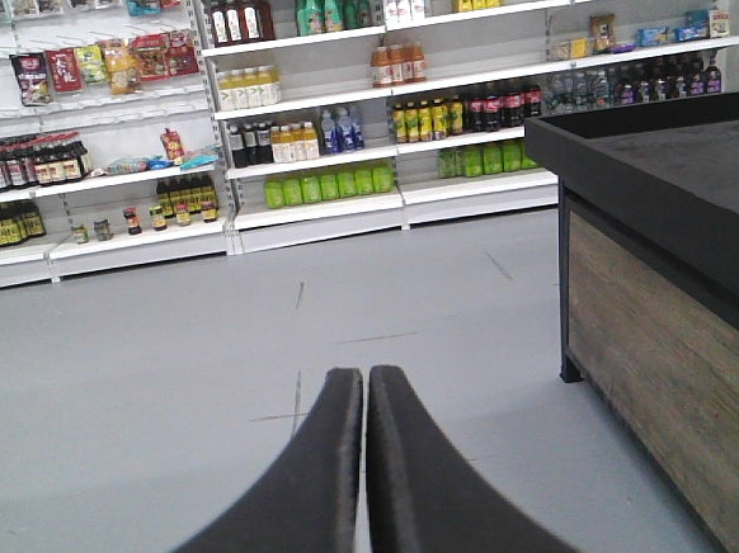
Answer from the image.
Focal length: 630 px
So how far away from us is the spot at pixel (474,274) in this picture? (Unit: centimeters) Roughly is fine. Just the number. 258
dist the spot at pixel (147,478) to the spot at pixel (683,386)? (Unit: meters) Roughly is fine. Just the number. 1.25
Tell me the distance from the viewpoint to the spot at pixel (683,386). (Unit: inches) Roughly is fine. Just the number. 42
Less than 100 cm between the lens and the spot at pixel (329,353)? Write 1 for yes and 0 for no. 0
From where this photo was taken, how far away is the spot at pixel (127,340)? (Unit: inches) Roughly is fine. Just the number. 95
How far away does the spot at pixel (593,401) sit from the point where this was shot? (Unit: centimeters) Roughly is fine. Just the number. 166
